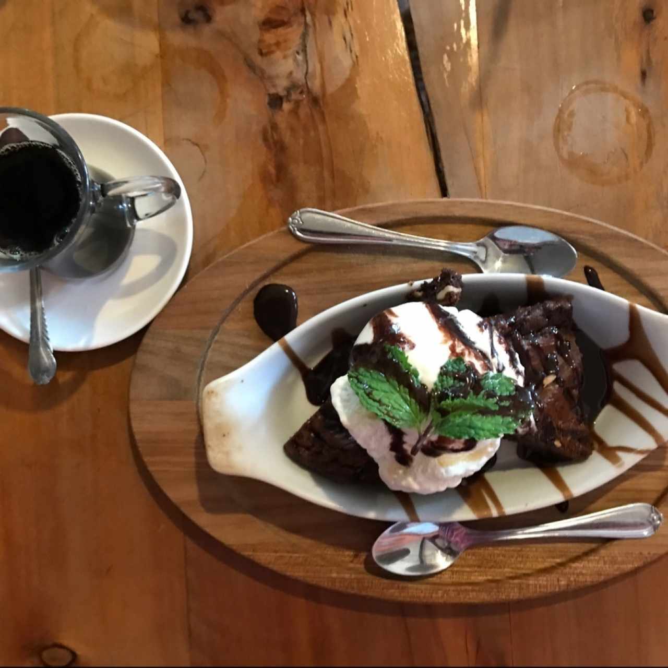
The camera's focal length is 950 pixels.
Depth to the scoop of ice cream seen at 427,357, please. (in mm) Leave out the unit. 427
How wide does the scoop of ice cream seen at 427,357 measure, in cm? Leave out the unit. 8.3
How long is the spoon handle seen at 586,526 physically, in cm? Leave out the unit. 9.7
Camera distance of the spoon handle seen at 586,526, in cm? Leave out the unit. 47.1
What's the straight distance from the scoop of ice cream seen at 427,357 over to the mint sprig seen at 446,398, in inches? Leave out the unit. 0.9
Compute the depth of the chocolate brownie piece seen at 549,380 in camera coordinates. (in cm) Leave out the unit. 45.6
